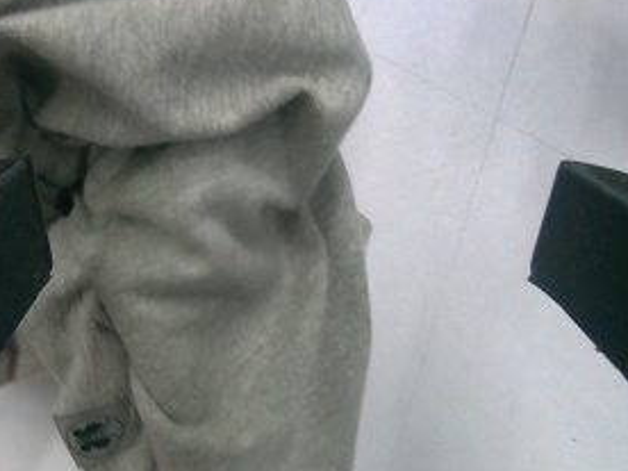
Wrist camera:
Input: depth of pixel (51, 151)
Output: 12.9 cm.
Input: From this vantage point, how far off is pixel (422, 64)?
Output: 27.9 cm.
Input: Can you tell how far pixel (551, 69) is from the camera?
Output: 30.7 cm.
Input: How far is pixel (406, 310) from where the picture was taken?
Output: 22.3 cm.
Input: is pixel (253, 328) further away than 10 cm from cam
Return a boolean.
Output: True
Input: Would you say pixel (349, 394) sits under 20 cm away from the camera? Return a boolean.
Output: True
